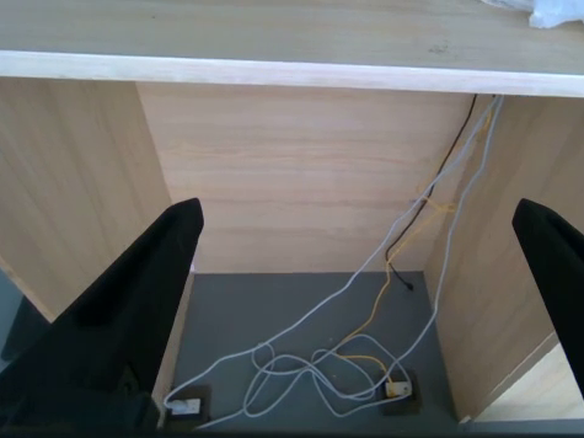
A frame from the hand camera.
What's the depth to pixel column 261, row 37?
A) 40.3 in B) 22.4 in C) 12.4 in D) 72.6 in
C

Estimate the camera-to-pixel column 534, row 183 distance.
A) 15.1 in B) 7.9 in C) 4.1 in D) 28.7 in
D

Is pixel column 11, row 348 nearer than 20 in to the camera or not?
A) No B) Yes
A

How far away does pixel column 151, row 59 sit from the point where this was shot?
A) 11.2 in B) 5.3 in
A

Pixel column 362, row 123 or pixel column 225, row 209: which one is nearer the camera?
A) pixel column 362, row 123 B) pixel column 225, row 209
A

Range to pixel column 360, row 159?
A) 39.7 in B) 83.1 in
A

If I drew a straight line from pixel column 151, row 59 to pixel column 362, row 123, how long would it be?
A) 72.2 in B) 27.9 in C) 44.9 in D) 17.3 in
B

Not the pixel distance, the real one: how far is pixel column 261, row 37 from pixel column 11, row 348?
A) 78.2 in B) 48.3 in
B

